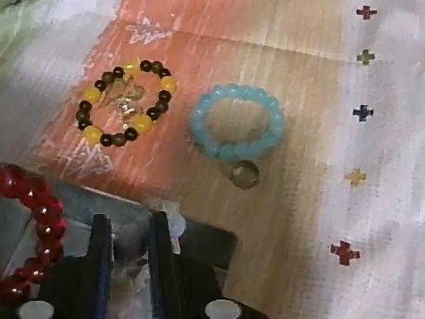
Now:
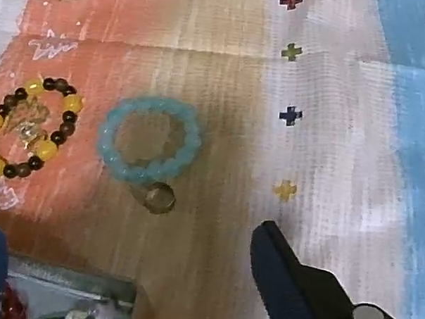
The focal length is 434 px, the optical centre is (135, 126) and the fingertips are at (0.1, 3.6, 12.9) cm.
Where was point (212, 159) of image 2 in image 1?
[292, 145]
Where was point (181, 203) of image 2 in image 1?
[263, 180]
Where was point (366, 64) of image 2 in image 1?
out of view
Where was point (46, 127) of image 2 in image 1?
[142, 103]
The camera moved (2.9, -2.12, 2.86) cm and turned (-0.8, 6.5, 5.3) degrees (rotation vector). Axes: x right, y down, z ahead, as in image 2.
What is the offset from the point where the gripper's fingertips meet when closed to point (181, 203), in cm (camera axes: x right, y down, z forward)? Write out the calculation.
Same point in image 1: (263, 180)
Lens distortion: small
With the camera's turn undone = (263, 180) rotated by (0.8, -6.5, -5.3) degrees = (215, 163)
Disparity in y = 163 - 203 = -40 px
Pixels from centre = 163 - 126 = 37 px
Depth = (focal length * move down - pixels from centre * move ahead) / disparity = (434 * (-2.12) - 37 * 2.86) / (-40) = (-920.08 - 105.82) / (-40) = -1025.9 / (-40) = 25.6 cm
Right of the camera = (x - centre x) * depth / focal length = (181 - 135) * 25.6 / 434 = 2.7 cm
Down from the camera = (y - centre y) * depth / focal length = (203 - 126) * 25.6 / 434 = 4.5 cm
Offset = (right, down, depth) - fingertips = (2.7, 4.5, 25.6) - (0.1, 3.6, 12.9) = (2.6, 0.9, 12.7) cm
Between the fingers? no
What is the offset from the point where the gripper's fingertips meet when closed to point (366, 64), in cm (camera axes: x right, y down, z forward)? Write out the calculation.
Same point in image 1: out of view, so can't triangulate
Estimated depth ≈ 29.6 cm
Right of the camera ≈ 17.7 cm
Down from the camera ≈ -4.8 cm
Offset = (right, down, depth) - fingertips = (17.7, -4.8, 29.6) - (0.1, 3.6, 12.9) = (17.6, -8.4, 16.7) cm
Between the fingers? no
